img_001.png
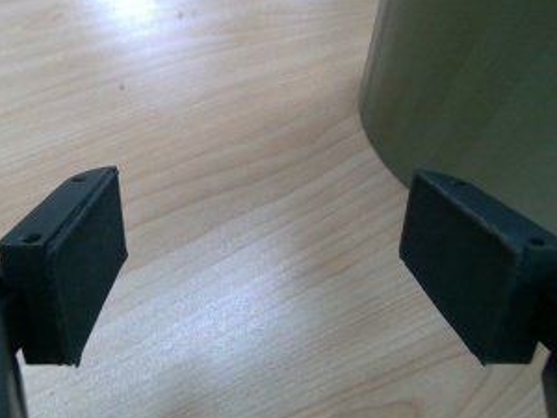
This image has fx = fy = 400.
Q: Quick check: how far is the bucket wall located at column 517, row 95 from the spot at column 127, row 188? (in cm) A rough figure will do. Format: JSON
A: {"value_cm": 16}
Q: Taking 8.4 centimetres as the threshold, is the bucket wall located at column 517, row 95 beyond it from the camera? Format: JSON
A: {"value": true}
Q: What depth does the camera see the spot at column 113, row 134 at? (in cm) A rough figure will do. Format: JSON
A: {"value_cm": 20}
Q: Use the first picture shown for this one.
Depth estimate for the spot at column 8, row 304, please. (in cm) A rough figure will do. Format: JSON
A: {"value_cm": 6}
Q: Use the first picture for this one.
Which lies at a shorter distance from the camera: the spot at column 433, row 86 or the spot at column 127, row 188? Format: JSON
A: {"value": "spot at column 433, row 86"}
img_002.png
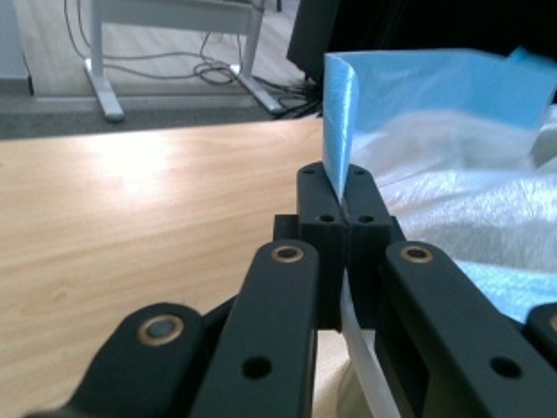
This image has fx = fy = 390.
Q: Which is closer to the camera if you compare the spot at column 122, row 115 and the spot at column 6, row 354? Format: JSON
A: {"value": "spot at column 6, row 354"}
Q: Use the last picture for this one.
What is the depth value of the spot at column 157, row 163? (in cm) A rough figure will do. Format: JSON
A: {"value_cm": 42}
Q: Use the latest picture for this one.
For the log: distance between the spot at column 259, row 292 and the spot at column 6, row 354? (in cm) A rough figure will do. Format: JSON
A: {"value_cm": 25}
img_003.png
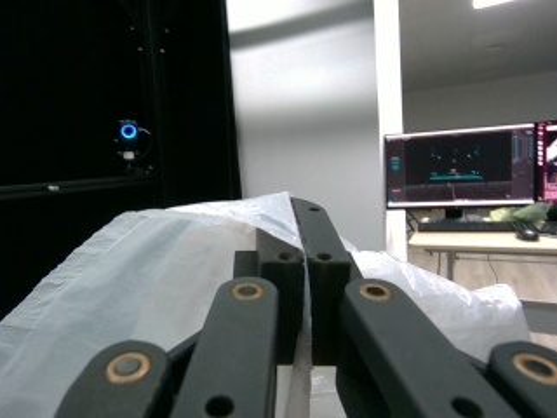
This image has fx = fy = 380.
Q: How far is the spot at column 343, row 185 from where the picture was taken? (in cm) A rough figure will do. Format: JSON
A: {"value_cm": 184}
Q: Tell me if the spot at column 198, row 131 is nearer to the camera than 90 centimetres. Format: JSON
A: {"value": false}
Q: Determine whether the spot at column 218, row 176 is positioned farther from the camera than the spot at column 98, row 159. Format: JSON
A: {"value": true}
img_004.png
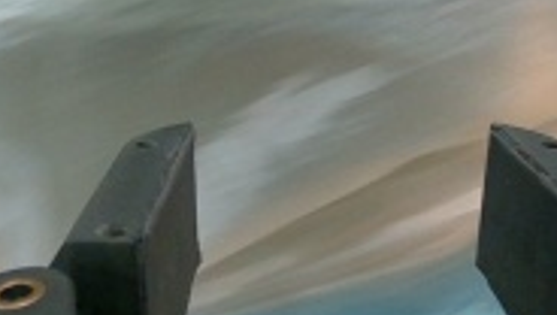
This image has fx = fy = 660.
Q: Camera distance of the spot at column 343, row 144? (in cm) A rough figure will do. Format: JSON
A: {"value_cm": 14}
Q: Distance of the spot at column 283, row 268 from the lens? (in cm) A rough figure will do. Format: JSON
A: {"value_cm": 16}
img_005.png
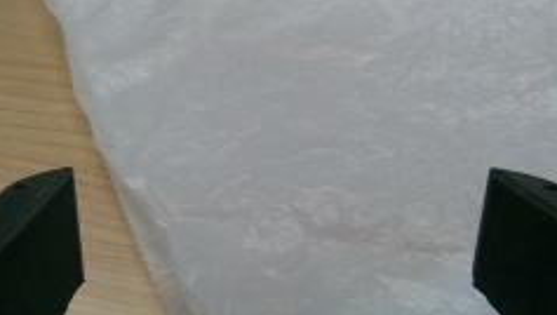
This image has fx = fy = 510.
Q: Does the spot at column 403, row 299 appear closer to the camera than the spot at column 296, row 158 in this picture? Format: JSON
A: {"value": true}
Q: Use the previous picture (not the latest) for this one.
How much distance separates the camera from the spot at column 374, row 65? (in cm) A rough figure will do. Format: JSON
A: {"value_cm": 14}
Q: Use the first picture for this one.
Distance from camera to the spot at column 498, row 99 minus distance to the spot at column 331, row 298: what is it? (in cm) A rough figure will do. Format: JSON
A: {"value_cm": -3}
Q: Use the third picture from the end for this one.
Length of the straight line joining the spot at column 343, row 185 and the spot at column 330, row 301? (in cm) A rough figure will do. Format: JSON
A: {"value_cm": 179}
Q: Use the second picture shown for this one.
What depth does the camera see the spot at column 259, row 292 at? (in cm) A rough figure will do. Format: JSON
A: {"value_cm": 7}
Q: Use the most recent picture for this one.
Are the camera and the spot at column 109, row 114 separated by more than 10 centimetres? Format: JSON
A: {"value": true}
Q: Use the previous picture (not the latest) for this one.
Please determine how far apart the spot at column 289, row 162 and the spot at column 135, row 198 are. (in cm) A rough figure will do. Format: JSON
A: {"value_cm": 6}
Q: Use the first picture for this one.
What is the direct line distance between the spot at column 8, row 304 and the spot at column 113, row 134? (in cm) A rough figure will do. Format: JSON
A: {"value_cm": 16}
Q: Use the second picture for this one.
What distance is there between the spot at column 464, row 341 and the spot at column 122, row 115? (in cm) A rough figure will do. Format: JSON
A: {"value_cm": 169}
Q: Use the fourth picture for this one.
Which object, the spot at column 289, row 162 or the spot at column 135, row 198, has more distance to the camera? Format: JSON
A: {"value": "spot at column 289, row 162"}
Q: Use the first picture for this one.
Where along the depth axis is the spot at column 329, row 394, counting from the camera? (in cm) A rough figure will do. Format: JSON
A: {"value_cm": 15}
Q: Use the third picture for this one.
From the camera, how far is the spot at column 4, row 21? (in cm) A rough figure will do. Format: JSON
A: {"value_cm": 107}
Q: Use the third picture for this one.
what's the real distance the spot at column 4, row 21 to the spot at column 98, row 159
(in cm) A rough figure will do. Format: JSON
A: {"value_cm": 50}
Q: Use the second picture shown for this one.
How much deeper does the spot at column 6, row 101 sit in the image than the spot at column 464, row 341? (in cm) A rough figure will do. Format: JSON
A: {"value_cm": 145}
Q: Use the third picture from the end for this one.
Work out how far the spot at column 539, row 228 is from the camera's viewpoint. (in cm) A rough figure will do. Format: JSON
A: {"value_cm": 149}
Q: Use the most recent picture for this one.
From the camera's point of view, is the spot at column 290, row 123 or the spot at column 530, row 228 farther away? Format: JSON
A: {"value": "spot at column 290, row 123"}
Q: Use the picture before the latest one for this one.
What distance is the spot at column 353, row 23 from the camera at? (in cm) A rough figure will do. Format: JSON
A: {"value_cm": 14}
